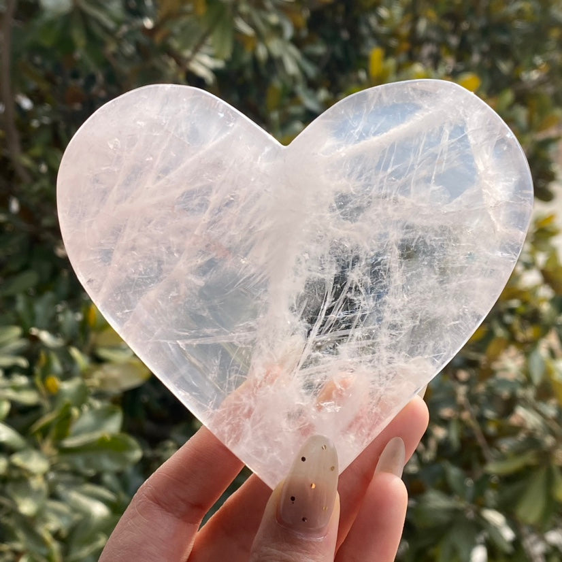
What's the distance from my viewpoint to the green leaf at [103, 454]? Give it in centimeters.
70
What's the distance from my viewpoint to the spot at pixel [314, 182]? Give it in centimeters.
58
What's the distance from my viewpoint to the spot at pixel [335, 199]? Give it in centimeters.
58
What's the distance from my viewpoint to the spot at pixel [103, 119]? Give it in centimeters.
57
